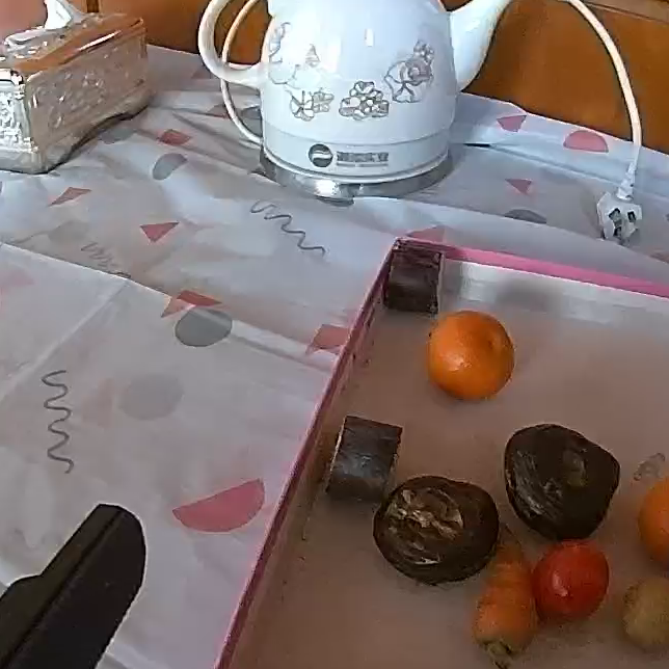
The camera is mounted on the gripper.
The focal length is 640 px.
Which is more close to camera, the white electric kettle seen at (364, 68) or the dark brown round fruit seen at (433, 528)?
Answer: the dark brown round fruit
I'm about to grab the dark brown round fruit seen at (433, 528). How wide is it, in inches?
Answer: I'd estimate 1.7in.
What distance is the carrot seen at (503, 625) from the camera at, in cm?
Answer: The carrot seen at (503, 625) sits about 18.7cm away.
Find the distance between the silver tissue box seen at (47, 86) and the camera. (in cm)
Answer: It's about 43.7cm away.
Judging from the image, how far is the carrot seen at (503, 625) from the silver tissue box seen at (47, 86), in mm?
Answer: Just about 502mm.
